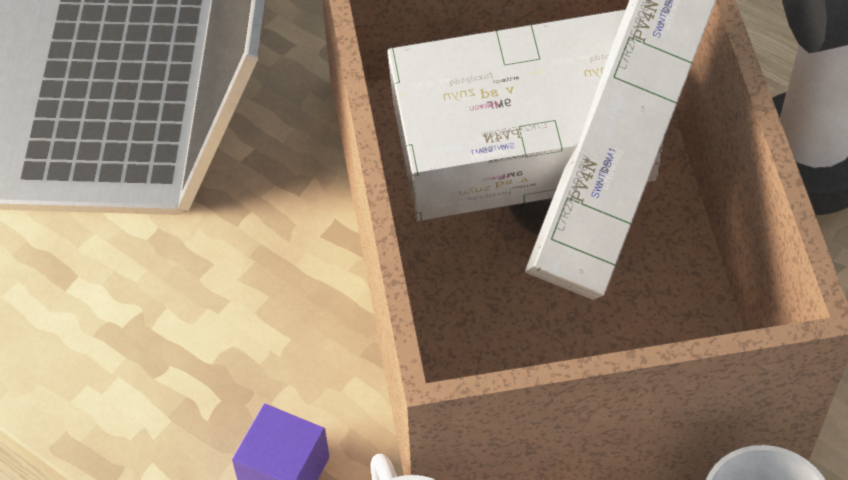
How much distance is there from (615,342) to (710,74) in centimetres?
19.2

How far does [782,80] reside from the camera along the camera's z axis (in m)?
2.227

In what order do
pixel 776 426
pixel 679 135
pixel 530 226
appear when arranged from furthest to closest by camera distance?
1. pixel 679 135
2. pixel 530 226
3. pixel 776 426

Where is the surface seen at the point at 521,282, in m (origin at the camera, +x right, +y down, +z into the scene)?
(0.068, 0.030, 1.172)

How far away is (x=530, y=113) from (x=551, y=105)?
14 mm

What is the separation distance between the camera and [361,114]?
3.430ft

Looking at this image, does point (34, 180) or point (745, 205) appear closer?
point (745, 205)

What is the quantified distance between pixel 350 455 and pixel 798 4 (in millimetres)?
411

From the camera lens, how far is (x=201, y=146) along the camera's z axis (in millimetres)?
1155

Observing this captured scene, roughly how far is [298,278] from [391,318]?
229 millimetres

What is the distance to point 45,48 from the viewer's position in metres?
1.286

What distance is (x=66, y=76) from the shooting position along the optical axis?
1271mm

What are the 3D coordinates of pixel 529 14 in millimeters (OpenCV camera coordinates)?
(78, -167, 1241)

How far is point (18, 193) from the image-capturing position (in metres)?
1.211

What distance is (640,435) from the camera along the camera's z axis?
1013 mm

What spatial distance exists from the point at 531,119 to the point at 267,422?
255 mm

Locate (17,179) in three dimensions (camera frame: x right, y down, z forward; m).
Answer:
(-0.295, -0.044, 1.218)

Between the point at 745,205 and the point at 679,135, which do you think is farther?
the point at 679,135

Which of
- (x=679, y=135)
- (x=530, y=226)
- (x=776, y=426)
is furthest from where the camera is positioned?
(x=679, y=135)

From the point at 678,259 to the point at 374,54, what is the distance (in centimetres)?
27.3

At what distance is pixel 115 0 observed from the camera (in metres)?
1.311

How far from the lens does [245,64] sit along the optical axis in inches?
41.88
